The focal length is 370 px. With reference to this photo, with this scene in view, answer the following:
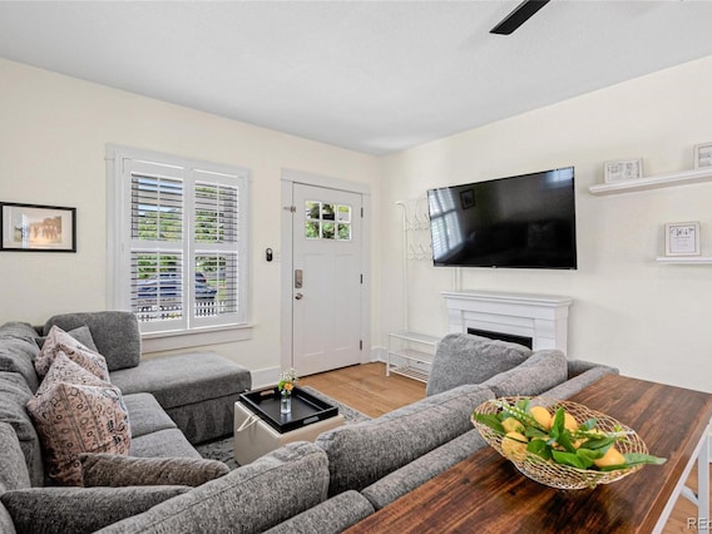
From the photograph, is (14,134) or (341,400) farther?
(341,400)

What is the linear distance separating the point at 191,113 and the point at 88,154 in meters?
0.90

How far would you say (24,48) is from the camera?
246 centimetres

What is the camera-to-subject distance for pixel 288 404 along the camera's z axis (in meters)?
2.31

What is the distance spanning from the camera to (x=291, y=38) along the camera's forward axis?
225cm

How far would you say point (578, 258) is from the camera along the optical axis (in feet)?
9.84

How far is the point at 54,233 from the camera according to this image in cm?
278

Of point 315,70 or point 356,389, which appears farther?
point 356,389

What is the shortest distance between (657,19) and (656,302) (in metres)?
1.78

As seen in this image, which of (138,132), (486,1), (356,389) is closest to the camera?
(486,1)

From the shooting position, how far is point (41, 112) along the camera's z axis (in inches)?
108

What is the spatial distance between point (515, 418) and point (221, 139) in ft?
11.4

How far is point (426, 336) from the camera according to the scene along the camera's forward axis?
4106 millimetres

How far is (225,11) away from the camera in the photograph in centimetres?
203

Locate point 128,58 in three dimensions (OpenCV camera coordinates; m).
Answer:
(-1.51, -1.38, 2.53)

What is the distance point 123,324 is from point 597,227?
12.1 feet

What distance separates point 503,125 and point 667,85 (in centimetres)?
125

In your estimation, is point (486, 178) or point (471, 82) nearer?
point (471, 82)

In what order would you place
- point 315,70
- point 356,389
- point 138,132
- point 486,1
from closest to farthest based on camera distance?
point 486,1
point 315,70
point 138,132
point 356,389

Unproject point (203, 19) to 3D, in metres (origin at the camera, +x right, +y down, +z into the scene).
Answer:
(-0.84, -1.37, 2.09)

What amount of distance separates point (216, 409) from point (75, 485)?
1368mm

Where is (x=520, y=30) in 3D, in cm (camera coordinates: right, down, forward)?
(96, -138, 215)

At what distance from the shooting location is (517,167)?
3417 millimetres
